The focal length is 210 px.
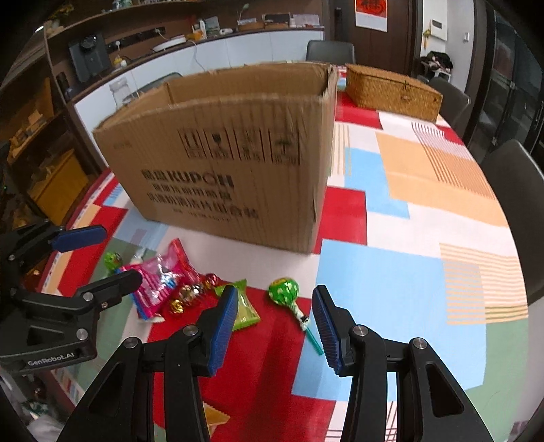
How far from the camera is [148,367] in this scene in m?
0.060

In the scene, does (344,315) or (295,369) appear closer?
(344,315)

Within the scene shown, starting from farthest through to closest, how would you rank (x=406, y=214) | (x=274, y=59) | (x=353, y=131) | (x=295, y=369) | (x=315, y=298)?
(x=274, y=59) > (x=353, y=131) > (x=406, y=214) > (x=295, y=369) > (x=315, y=298)

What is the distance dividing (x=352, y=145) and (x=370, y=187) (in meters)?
0.105

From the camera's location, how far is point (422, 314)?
0.157 m

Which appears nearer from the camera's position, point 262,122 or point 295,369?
point 262,122

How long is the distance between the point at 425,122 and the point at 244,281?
567mm

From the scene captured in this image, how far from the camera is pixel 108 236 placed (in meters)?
0.251

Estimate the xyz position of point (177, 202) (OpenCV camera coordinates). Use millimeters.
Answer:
(-96, -31, 191)

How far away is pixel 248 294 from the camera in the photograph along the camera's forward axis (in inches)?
7.47

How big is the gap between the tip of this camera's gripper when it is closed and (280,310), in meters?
0.059

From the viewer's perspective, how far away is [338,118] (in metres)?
0.376

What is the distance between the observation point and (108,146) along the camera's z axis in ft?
0.468

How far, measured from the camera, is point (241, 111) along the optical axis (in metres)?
0.097

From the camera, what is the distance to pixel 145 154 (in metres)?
0.143

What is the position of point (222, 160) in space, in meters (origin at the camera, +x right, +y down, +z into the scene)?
(-0.035, -0.049, 0.130)

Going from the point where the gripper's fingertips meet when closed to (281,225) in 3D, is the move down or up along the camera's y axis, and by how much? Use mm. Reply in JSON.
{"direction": "up", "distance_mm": 44}

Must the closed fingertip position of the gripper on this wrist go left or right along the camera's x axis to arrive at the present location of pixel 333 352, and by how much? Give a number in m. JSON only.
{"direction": "right", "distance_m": 0.023}

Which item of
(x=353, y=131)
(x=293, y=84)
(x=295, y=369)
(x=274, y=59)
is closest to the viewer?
(x=295, y=369)

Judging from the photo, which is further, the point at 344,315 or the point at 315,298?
the point at 315,298

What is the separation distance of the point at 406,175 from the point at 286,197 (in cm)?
23.6

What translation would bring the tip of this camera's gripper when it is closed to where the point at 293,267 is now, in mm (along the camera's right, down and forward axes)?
(17, -4, 72)

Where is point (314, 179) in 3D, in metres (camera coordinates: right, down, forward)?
(0.024, -0.034, 0.125)

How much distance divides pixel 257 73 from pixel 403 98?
40.5 cm

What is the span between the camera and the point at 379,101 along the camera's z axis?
38.5 cm

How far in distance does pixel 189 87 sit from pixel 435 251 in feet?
1.229

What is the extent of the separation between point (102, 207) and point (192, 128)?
0.326 m
